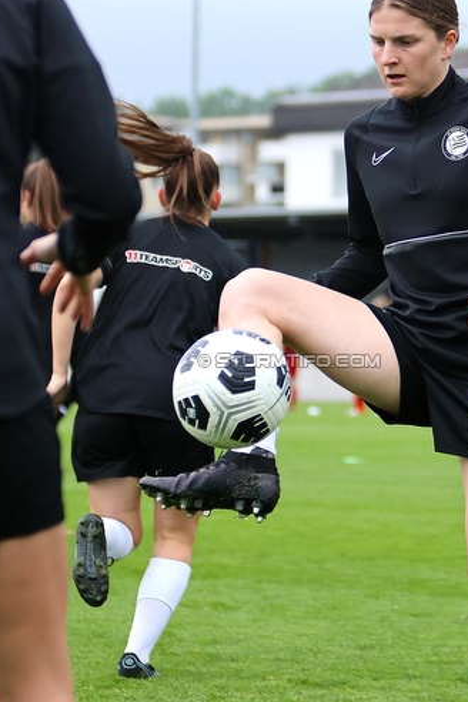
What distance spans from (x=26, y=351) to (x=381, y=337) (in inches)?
74.6

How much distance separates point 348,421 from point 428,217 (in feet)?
78.4

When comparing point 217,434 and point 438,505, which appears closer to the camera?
point 217,434

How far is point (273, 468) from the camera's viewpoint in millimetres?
4255

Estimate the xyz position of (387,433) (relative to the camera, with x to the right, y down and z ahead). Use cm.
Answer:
(254, 136, 2488)

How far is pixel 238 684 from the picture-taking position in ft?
20.1

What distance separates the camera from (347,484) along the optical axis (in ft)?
50.9

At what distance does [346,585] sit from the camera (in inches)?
349

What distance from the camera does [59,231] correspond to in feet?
8.97

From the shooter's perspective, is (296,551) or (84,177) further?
(296,551)

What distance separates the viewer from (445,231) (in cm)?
433

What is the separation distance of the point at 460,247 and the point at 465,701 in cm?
224

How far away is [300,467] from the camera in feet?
57.8

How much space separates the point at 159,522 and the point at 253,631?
1148 millimetres

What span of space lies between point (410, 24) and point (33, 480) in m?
2.30

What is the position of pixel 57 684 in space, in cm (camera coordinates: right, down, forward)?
(-30, 58, 261)

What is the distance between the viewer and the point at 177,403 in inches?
155

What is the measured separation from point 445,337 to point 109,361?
2.32 m

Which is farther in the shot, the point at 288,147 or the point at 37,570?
the point at 288,147

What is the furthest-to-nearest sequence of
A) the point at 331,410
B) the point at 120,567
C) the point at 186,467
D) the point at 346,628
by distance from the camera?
the point at 331,410, the point at 120,567, the point at 346,628, the point at 186,467

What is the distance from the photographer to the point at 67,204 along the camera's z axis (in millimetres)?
2632

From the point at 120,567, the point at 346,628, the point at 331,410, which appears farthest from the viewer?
the point at 331,410

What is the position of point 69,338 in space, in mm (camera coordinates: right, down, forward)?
(-749, -55, 6889)
